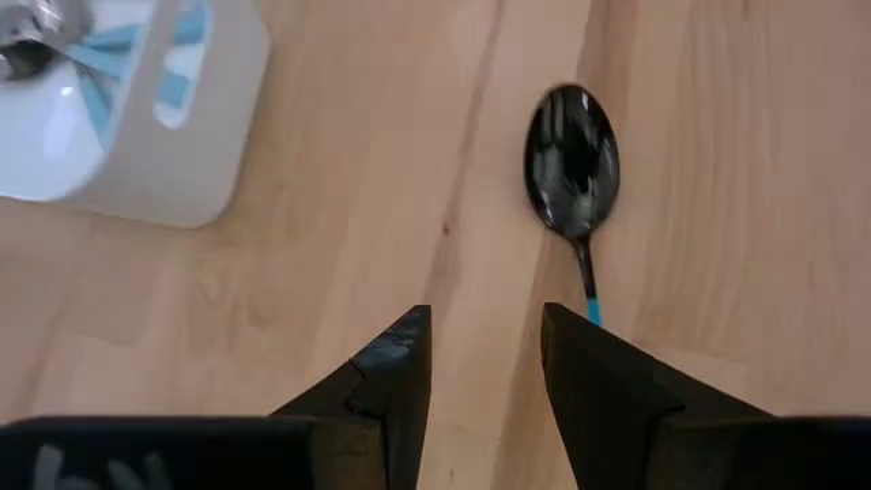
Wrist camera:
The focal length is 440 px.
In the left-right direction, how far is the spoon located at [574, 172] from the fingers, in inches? Roughly 2 inches right for the spoon located at [574, 172].
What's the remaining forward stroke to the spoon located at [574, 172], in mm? Around 92 millimetres forward.
